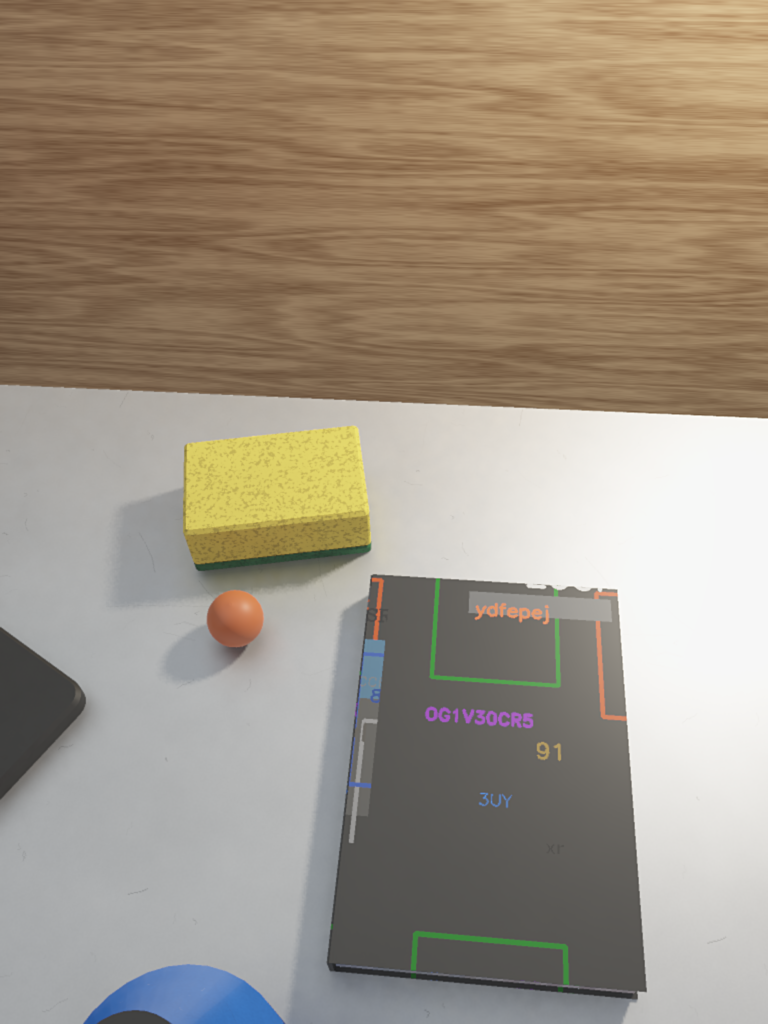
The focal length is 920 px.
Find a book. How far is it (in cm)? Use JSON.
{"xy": [490, 792], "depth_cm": 39.3}
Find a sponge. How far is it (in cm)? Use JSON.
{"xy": [275, 498], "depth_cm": 46.7}
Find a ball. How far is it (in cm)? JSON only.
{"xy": [235, 618], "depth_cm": 43.8}
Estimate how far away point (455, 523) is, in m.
0.499
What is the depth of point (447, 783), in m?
0.396
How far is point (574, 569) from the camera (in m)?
0.480
